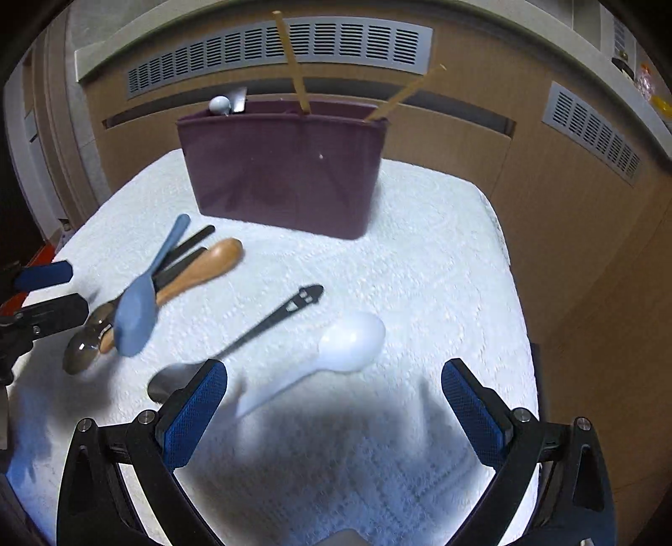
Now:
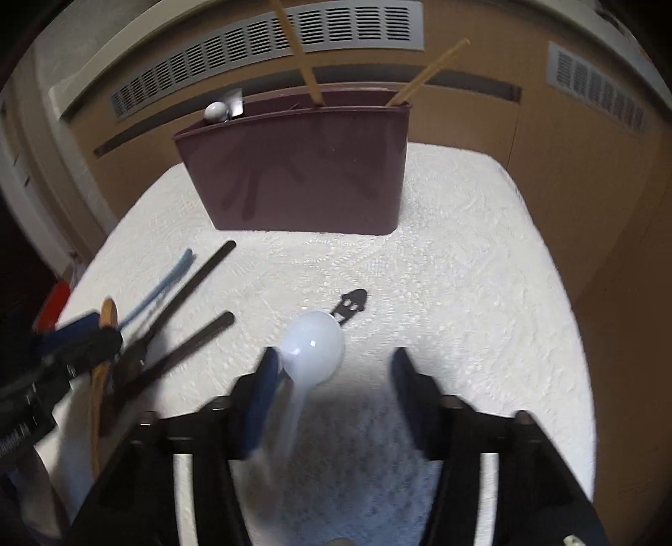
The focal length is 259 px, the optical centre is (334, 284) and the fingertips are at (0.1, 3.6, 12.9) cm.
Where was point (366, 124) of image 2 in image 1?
[345, 135]
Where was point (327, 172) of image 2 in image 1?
[306, 175]
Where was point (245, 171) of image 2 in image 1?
[234, 164]
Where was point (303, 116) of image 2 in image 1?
[291, 121]
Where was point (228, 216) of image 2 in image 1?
[213, 203]
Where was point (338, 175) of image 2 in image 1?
[316, 179]
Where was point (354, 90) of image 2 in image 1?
[340, 103]
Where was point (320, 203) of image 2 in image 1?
[296, 203]
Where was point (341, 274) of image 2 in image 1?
[303, 269]
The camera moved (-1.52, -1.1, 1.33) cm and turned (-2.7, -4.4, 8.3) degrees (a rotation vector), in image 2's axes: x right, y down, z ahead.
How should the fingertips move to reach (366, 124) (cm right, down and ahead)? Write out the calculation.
Match in image 1: (345, 135)
Lens distortion: too large to triangulate
Estimated depth ≈ 12.9 cm
Right of the camera ≈ 1.8 cm
Down from the camera ≈ -9.4 cm
Offset = (right, down, depth) - fingertips = (1.8, -9.4, 12.9) - (0.1, 3.6, 12.9) = (1.7, -13.0, 0.0) cm
Is that point where the fingertips would close? no
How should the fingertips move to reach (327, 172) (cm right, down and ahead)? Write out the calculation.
Match in image 1: (306, 175)
Lens distortion: too large to triangulate
Estimated depth ≈ 16.1 cm
Right of the camera ≈ -0.5 cm
Down from the camera ≈ -7.5 cm
Offset = (right, down, depth) - fingertips = (-0.5, -7.5, 16.1) - (0.1, 3.6, 12.9) = (-0.6, -11.1, 3.2) cm
Is that point where the fingertips would close? no
